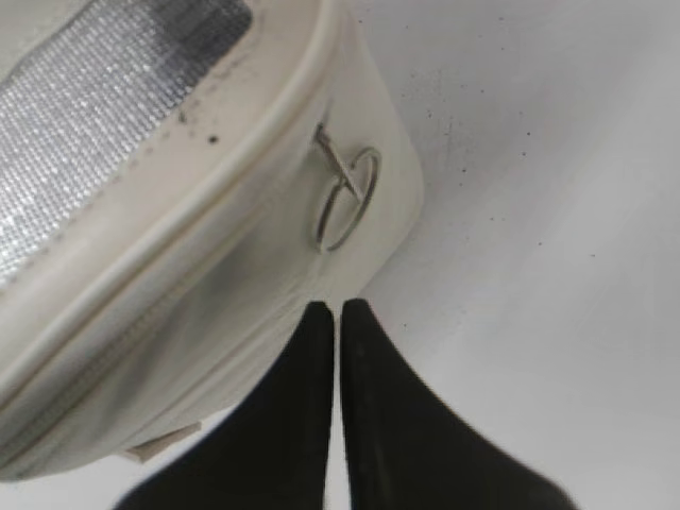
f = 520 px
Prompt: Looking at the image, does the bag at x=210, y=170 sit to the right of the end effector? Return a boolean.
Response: False

